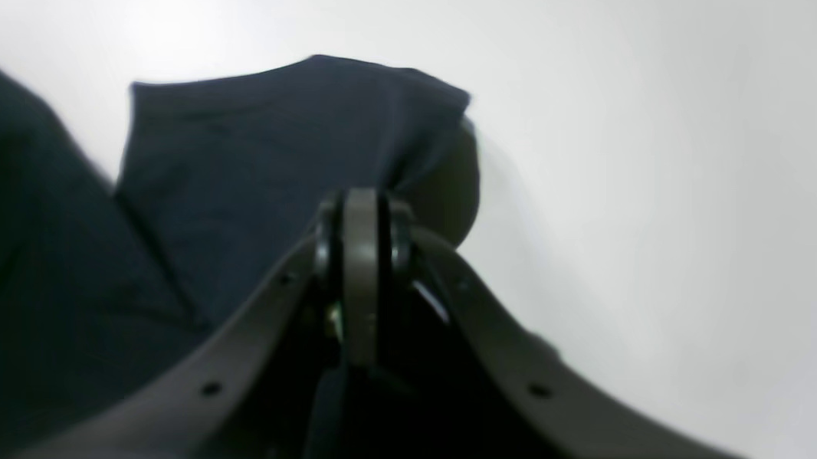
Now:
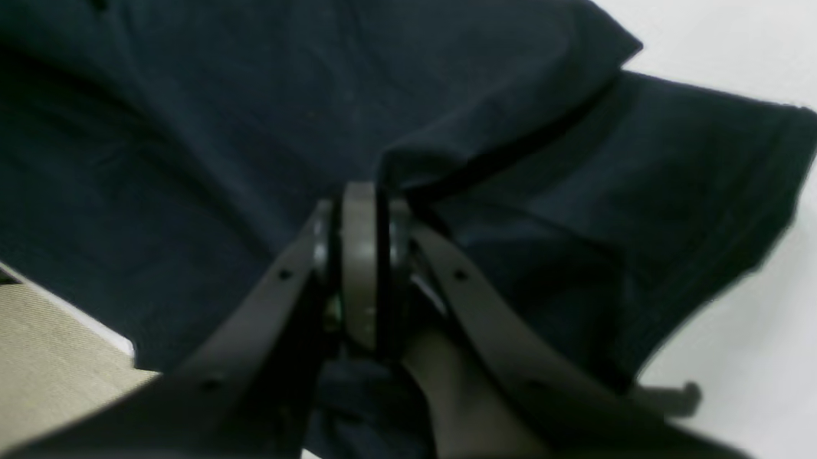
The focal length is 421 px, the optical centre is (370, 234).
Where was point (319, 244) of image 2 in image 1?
on the gripper
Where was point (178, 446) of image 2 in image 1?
on the gripper
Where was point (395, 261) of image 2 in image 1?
on the gripper
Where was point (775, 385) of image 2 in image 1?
out of view
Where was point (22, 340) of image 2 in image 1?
out of view
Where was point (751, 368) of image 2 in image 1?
out of view
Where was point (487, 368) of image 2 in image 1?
on the gripper
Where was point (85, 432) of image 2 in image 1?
on the gripper
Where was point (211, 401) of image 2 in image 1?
on the gripper
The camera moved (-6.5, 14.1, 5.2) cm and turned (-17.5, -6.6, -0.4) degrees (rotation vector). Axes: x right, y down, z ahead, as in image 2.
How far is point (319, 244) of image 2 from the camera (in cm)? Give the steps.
Same point in image 1: it moves with the camera, so can't triangulate
Depth ~ 9.4 cm
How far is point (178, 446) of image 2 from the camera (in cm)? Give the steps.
Same point in image 1: it moves with the camera, so can't triangulate
Depth ~ 4.7 cm
